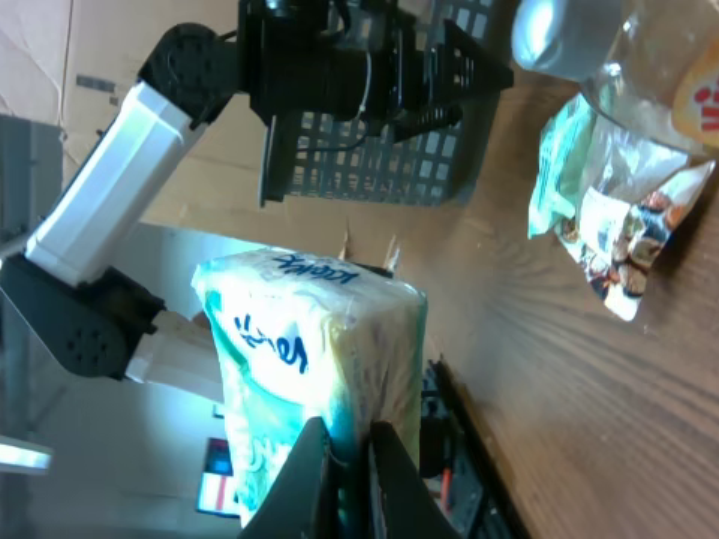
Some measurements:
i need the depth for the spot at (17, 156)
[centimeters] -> In camera coordinates, the spot at (17, 156) has a depth of 333 centimeters.
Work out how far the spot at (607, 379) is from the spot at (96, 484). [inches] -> The spot at (607, 379) and the spot at (96, 484) are 195 inches apart.
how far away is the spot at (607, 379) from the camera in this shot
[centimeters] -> From where the picture was taken, the spot at (607, 379) is about 33 centimeters away.
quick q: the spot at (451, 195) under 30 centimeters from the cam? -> No.
